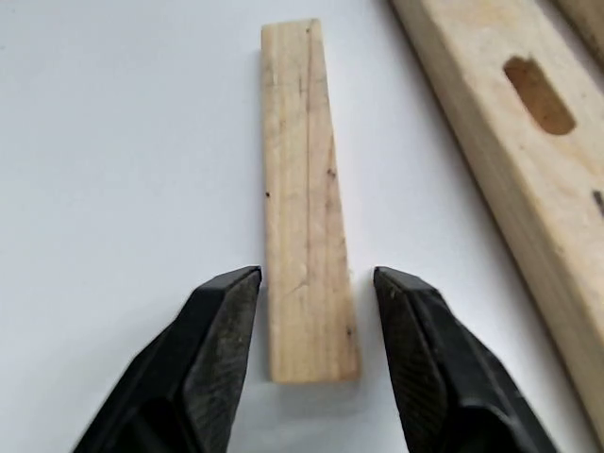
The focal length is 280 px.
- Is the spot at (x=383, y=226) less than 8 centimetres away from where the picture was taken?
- nope
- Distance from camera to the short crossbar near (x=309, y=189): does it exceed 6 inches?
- nope
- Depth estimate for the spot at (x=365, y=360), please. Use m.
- about 0.097 metres
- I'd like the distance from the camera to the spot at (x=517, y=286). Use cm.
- about 10.0 centimetres
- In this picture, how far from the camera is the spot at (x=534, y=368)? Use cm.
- about 9.2 centimetres
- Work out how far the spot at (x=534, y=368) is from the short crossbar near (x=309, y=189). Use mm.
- about 95 millimetres
